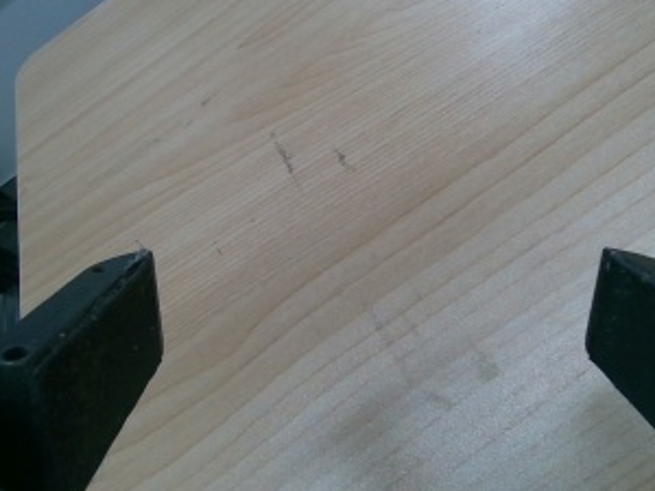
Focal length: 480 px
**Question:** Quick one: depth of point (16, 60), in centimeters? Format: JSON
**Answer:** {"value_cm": 116}

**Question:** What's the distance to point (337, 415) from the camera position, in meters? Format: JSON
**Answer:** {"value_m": 0.15}

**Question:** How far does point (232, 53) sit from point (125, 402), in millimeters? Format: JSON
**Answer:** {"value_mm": 230}

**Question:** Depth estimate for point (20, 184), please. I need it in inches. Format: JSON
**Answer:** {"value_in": 11}

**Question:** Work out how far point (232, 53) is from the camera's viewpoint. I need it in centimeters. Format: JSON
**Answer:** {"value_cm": 27}

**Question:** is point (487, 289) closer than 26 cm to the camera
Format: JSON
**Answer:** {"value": true}

